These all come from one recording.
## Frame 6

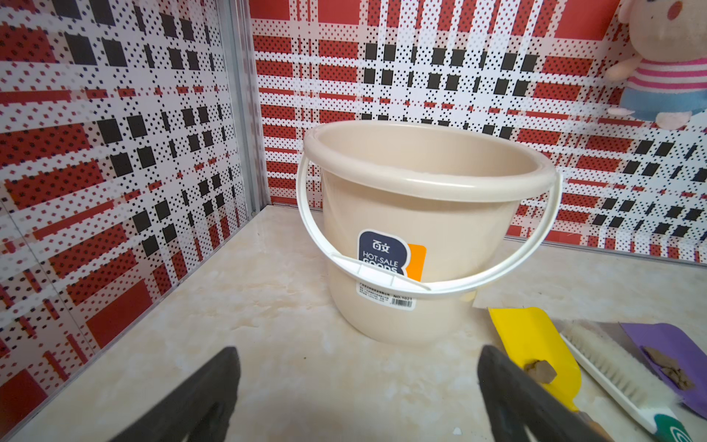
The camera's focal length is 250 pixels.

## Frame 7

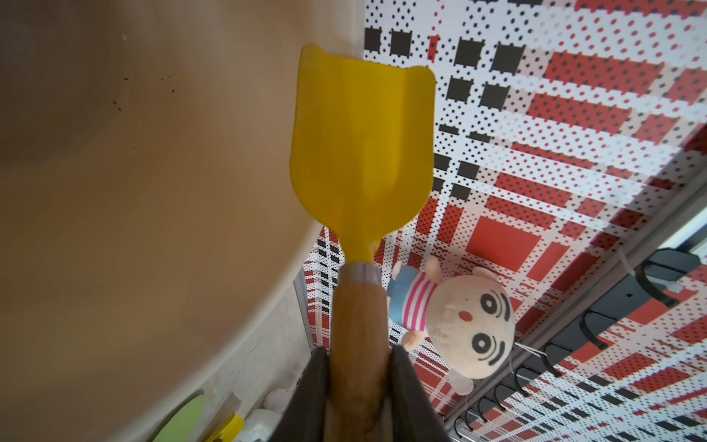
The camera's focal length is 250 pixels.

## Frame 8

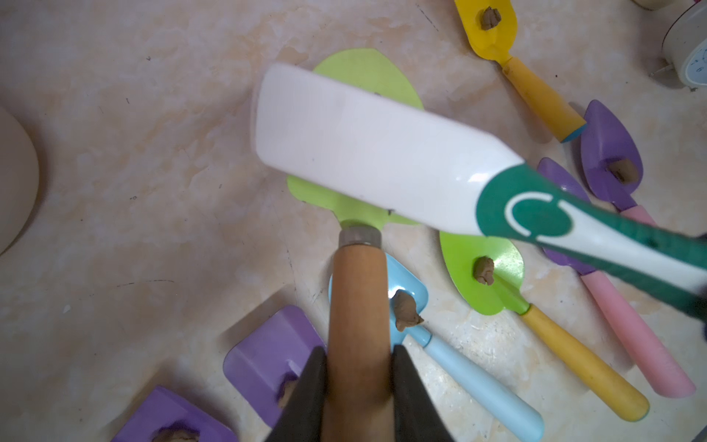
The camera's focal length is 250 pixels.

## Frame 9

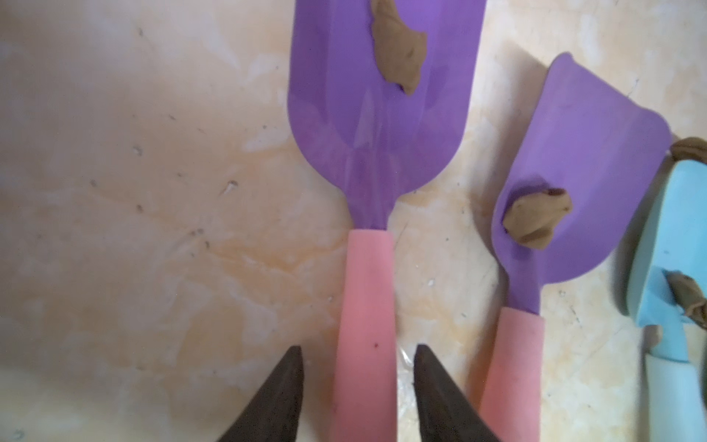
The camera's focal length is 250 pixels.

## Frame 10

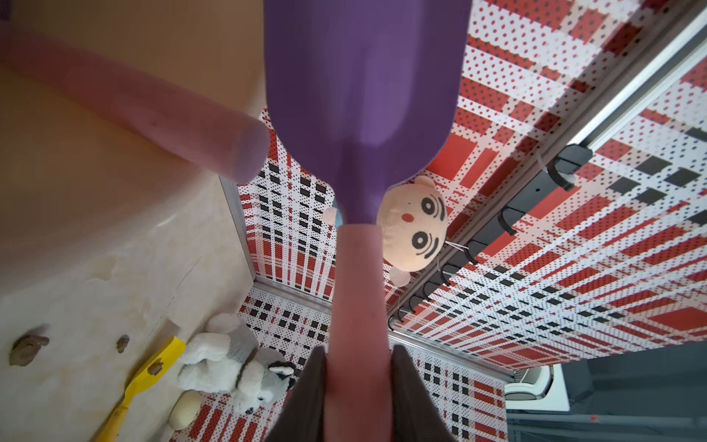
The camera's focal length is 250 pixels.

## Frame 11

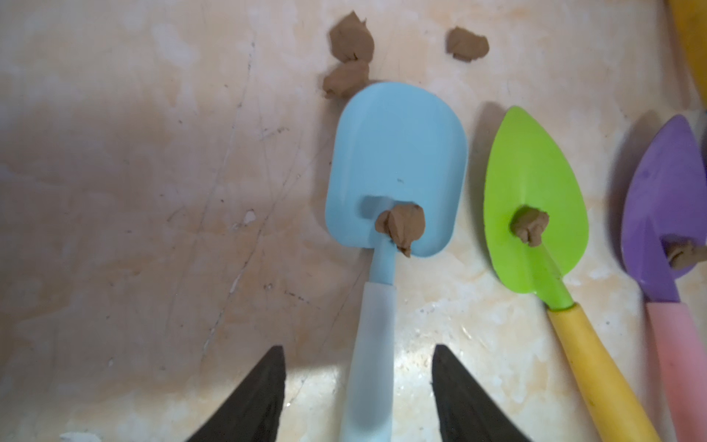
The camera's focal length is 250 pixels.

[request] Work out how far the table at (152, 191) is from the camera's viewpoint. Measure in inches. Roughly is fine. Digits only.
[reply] 5
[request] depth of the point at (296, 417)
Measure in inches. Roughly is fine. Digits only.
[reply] 5
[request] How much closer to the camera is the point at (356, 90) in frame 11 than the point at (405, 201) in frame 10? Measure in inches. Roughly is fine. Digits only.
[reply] 8
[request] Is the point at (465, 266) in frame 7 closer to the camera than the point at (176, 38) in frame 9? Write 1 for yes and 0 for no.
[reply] 0
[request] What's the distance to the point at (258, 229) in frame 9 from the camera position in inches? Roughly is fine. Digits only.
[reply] 4
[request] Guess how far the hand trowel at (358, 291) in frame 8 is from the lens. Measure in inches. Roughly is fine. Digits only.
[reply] 4
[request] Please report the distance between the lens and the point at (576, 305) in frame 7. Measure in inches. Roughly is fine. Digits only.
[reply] 12
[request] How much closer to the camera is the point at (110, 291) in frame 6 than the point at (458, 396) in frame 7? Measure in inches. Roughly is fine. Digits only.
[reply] 14
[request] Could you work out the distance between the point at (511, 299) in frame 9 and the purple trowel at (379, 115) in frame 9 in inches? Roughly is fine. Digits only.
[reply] 4
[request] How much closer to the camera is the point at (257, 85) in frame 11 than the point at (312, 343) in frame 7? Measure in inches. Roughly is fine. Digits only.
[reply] 27
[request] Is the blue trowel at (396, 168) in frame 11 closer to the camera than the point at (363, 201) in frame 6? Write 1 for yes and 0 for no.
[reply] 1
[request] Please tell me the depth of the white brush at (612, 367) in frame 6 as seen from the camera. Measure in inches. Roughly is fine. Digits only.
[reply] 9
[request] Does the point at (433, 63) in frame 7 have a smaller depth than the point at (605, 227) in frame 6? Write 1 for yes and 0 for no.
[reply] 1
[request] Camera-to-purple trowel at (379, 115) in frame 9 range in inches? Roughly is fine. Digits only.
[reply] 4
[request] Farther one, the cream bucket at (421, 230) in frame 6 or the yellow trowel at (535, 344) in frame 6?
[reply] yellow trowel
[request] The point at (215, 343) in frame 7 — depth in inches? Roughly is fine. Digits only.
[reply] 4
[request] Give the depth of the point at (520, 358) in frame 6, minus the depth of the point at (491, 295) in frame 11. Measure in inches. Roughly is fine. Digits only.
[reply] 4
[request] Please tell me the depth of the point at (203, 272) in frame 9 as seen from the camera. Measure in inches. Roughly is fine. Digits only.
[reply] 4
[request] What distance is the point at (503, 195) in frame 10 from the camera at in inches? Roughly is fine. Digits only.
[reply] 13
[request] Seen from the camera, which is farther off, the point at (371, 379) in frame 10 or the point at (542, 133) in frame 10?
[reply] point at (542, 133) in frame 10
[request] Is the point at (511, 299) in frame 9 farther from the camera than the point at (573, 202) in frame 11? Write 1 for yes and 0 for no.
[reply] 0
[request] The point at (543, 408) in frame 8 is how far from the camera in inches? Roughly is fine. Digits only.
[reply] 9
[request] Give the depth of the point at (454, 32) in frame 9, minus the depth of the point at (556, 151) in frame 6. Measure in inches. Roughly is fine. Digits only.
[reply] -14
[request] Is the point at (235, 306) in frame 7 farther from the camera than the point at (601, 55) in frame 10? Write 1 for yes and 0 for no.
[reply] 0
